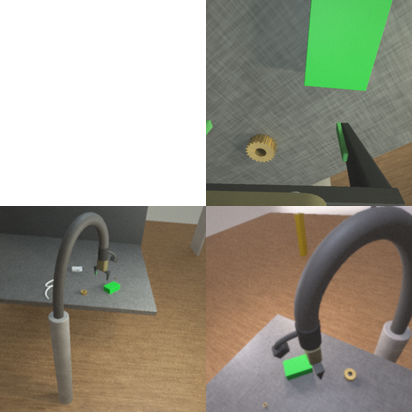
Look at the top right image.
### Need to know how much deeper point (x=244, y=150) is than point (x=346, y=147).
Point (x=244, y=150) is farther from the camera than point (x=346, y=147) by 14 cm.

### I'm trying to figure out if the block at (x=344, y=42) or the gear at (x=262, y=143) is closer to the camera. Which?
The block at (x=344, y=42) and the gear at (x=262, y=143) differ in depth, and the closer of them is the block.

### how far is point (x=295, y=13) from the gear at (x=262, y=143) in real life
Measured in 3D, the distance from the gear at (x=262, y=143) to point (x=295, y=13) is 14 cm.

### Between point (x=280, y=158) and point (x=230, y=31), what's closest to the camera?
Comparing point (x=280, y=158) with point (x=230, y=31), the nearer to the camera is point (x=230, y=31).

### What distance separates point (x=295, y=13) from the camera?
The z-distance from the camera to point (x=295, y=13) is 14 cm.

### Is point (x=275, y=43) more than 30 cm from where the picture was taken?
no

